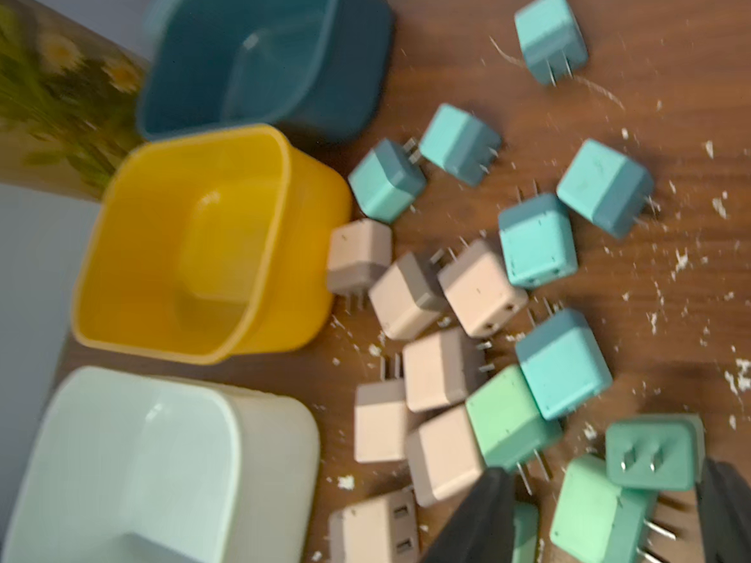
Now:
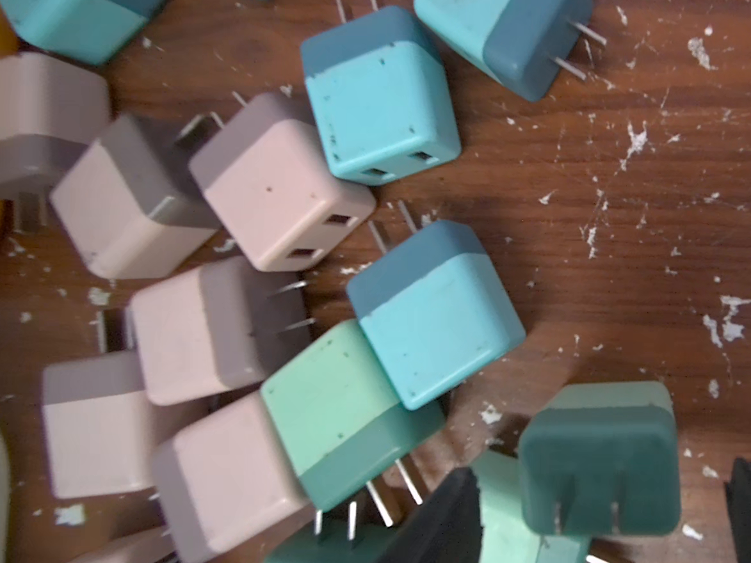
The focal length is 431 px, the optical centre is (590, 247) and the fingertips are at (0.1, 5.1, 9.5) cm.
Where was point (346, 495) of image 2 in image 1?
[508, 468]
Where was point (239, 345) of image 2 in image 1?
[456, 376]
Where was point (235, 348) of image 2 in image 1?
[454, 379]
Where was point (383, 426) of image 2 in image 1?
[530, 427]
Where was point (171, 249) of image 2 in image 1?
[420, 323]
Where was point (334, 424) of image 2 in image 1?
[504, 424]
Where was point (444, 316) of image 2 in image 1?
[566, 364]
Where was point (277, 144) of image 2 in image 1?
[484, 267]
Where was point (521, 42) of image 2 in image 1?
[613, 211]
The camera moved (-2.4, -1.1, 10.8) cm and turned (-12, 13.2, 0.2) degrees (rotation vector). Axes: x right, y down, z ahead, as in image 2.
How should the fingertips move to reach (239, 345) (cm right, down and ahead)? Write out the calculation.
Match in image 1: (456, 376)
Lens distortion: small
Corrected for the turn = (456, 376) rotated by (12, -13.2, -0.2) degrees = (345, 291)
Disparity in x = 345 - 239 = 106 px
Pixels from centre = 345 - 590 = -245 px
Depth = (focal length × move right - pixels from centre × move ahead) / disparity = (431 × (-2.4) - (-245) × 10.8) / 106 = (-1034.4 - (-2646)) / 106 = 1611.6 / 106 = 15.2 cm
Right of the camera ≈ -12.5 cm
Down from the camera ≈ 3.3 cm
From the fingertips = (right, down, depth) - fingertips = (-12.5, 3.3, 15.2) - (0.1, 5.1, 9.5) = (-12.6, -1.8, 5.7) cm
If I closed now, would that point be between the fingertips? no
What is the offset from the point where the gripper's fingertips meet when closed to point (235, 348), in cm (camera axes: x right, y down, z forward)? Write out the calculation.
Match in image 1: (454, 379)
Lens distortion: small
Corrected for the turn = (454, 379) rotated by (12, -13.2, -0.2) degrees = (343, 294)
Disparity in x = 343 - 235 = 108 px
Pixels from centre = 343 - 590 = -247 px
Depth = (focal length × move right - pixels from centre × move ahead) / disparity = (431 × (-2.4) - (-247) × 10.8) / 108 = (-1034.4 - (-2667.6)) / 108 = 1633.2 / 108 = 15.1 cm
Right of the camera ≈ -12.5 cm
Down from the camera ≈ 3.4 cm
From the fingertips = (right, down, depth) - fingertips = (-12.5, 3.4, 15.1) - (0.1, 5.1, 9.5) = (-12.6, -1.7, 5.6) cm
If I closed now, would that point be between the fingertips? no
